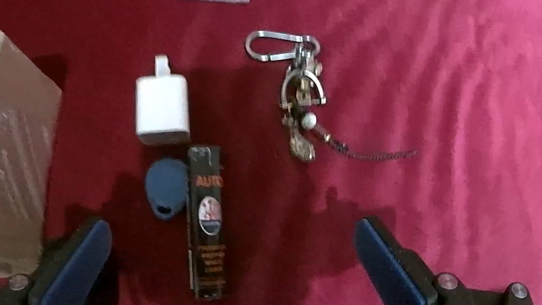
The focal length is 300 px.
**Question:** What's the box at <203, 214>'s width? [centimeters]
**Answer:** 1.8 cm.

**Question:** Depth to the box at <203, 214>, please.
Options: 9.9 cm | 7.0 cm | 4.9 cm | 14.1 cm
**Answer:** 14.1 cm

